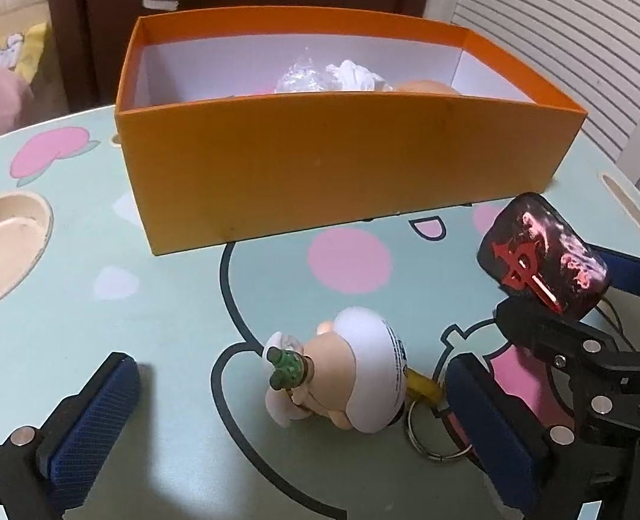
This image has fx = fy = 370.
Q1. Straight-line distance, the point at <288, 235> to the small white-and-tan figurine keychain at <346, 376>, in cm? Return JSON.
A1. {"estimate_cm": 8.3}

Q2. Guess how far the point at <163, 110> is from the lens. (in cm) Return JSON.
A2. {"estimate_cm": 9.3}

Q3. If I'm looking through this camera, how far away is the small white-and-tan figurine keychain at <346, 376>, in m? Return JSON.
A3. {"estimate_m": 0.088}

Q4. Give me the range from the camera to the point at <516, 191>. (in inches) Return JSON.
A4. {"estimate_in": 7.9}

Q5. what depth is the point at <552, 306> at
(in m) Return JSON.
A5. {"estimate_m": 0.124}

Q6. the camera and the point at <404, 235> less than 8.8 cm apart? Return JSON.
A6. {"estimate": false}

